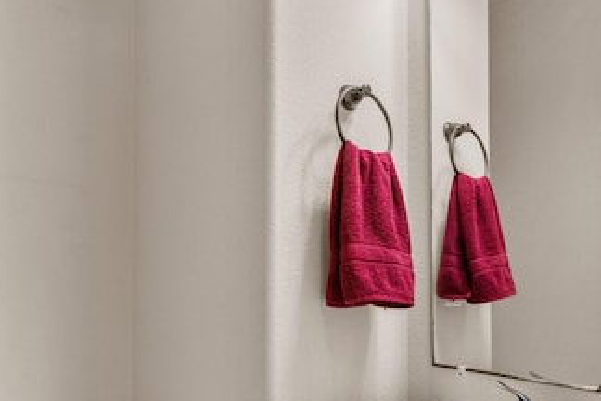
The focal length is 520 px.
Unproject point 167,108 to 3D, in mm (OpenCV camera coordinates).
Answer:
(-349, -233, 1437)

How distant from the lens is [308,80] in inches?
42.8

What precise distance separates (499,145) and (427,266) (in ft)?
0.99

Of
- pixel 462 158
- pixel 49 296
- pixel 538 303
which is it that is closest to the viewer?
pixel 538 303

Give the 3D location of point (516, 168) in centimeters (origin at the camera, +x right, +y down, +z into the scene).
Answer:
(44, -6, 105)

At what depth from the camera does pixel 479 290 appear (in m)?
1.07

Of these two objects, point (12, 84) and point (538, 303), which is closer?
point (538, 303)

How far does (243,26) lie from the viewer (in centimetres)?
113

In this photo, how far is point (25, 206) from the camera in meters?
1.42

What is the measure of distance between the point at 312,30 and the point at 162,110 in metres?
0.54

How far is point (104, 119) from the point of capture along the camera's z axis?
5.20 ft

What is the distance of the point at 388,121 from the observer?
3.71ft

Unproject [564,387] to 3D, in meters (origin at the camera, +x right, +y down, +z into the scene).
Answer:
(0.49, 0.34, 0.89)

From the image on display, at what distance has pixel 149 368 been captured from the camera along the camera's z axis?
1415 mm

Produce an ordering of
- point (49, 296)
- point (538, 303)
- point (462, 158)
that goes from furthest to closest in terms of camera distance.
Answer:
point (49, 296)
point (462, 158)
point (538, 303)

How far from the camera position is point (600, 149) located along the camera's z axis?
0.94m

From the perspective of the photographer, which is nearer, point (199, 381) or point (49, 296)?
point (199, 381)

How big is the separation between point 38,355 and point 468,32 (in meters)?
1.34

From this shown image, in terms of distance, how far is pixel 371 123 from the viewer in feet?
3.87

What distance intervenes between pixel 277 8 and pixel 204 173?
39 cm

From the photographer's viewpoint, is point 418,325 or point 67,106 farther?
point 67,106

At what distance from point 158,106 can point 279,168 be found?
0.62 m

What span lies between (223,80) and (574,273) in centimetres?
82
